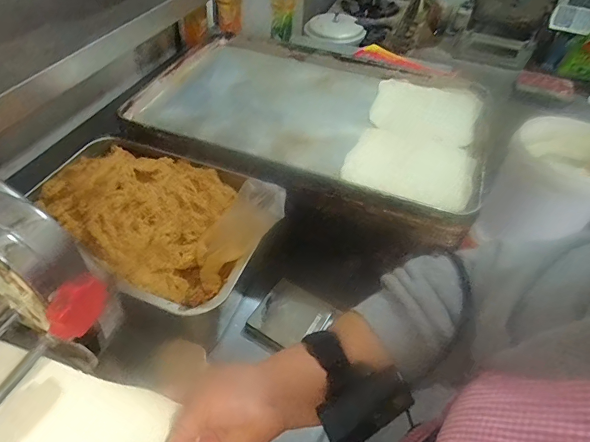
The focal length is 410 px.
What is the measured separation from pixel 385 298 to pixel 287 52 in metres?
0.70

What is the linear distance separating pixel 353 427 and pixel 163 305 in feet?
0.85

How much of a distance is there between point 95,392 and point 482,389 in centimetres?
29.1

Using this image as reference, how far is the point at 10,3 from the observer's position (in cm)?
70.2

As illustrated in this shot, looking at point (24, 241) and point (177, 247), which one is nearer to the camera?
point (24, 241)

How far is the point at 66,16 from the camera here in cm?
75.5

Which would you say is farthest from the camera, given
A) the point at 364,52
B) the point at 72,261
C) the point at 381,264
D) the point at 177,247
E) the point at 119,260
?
the point at 364,52

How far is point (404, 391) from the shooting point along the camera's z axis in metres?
0.31

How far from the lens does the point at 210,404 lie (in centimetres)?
32.3

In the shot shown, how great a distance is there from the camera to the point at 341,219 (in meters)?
0.66

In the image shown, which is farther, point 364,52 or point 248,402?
point 364,52

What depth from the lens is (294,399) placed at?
335 millimetres

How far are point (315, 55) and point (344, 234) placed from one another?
0.43 metres

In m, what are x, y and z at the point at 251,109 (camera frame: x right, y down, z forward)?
(-0.082, -0.205, 0.749)

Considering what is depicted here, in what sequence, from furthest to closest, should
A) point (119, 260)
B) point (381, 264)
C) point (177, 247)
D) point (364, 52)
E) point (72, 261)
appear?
point (364, 52) > point (381, 264) > point (177, 247) > point (119, 260) > point (72, 261)

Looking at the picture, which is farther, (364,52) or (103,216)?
(364,52)

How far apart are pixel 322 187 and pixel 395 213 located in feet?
0.37

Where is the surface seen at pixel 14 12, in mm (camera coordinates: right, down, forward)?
(-511, -381, 711)

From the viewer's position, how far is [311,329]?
2.006 ft

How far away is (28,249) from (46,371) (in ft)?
0.38

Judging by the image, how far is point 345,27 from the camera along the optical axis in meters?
1.97

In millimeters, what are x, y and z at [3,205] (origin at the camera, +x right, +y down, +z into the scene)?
(-206, -11, 276)

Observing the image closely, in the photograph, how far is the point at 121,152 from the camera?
635 millimetres
